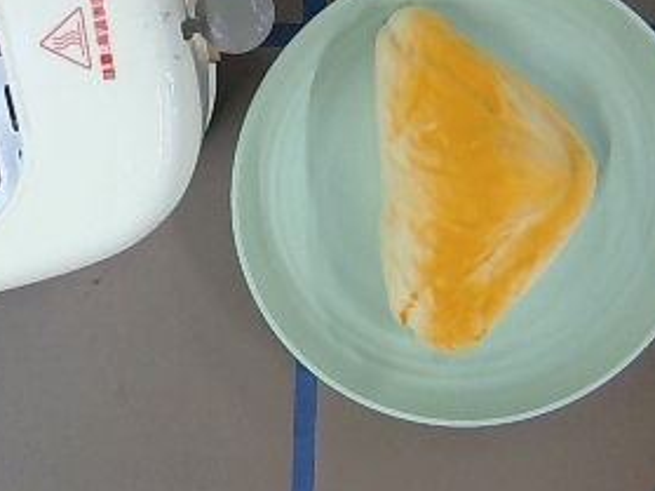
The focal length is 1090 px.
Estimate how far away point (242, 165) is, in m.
0.447
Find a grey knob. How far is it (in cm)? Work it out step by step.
Location: (233, 5)
Edges: (200, 14), (273, 14)
Size in the image = 273 - 200 = 73 px
True size ≈ 2.2 cm
Depth = focal length * true size / size in the image = 1090 * 2.2 / 73 = 32.8 cm
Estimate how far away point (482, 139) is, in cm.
42.0
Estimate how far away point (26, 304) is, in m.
0.478
